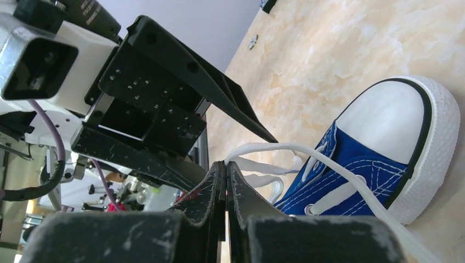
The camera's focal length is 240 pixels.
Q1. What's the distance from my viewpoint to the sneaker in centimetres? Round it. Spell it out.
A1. fourteen centimetres

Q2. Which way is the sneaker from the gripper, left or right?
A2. right

